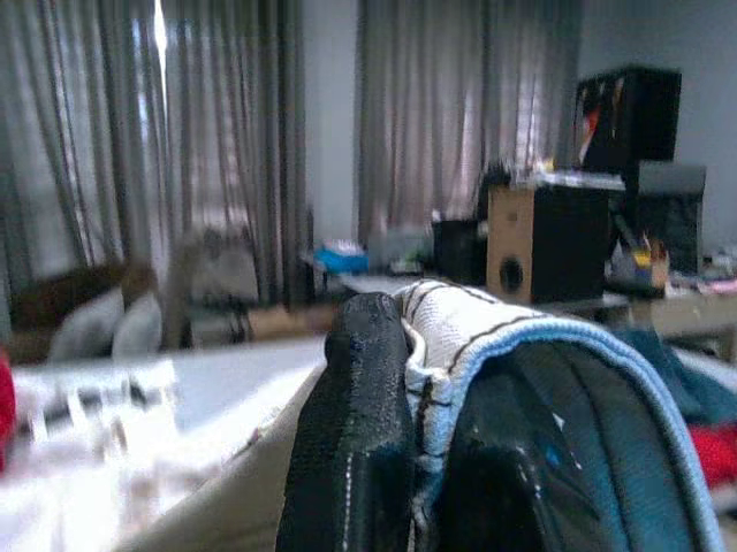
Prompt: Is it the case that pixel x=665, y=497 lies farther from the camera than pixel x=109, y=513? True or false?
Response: False

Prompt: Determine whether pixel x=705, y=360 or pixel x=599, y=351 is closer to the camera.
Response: Pixel x=599, y=351

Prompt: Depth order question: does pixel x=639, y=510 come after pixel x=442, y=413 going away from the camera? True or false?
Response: True

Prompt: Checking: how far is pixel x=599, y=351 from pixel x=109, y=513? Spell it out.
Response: Forty-six centimetres

